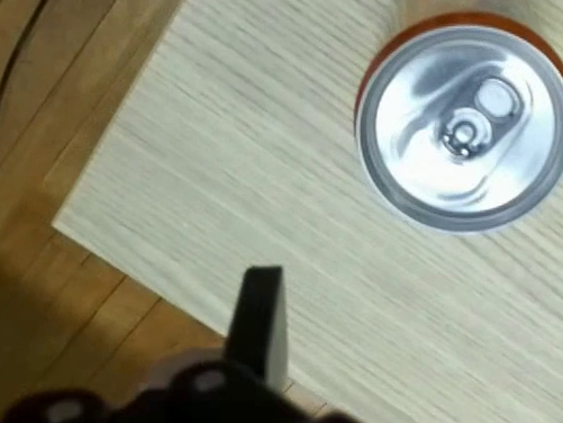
Depth of the spot at pixel (238, 263) from the viewer in inches? 13.4
Give the depth of the spot at pixel (324, 234) relative to the camera. Give it in inches. 13.0
Give me the depth of the spot at pixel (93, 275). Give it in inches. 48.3
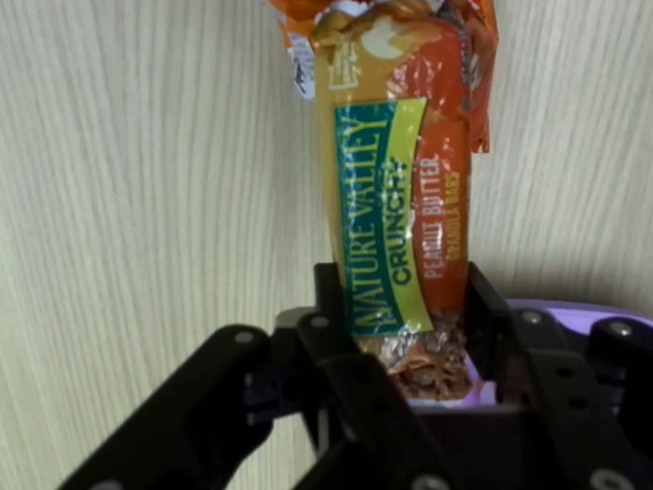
Depth of the spot at pixel (15, 255) from the viewer in inches? 10.2
Give the depth of the spot at pixel (132, 57) relative to the camera. Give it in inches. 8.8
Give me the depth of the spot at pixel (279, 288). Give it in inches. 10.5
